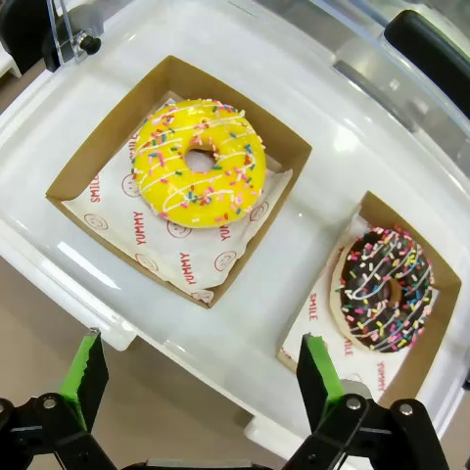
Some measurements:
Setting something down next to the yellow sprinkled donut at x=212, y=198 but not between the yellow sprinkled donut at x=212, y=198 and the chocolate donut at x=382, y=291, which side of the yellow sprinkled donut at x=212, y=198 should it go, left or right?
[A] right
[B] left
[B] left

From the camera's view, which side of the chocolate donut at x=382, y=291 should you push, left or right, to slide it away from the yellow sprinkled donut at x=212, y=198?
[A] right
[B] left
[B] left

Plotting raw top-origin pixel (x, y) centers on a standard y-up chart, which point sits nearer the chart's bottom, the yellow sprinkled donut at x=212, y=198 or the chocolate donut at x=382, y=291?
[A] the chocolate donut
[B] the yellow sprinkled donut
[B] the yellow sprinkled donut

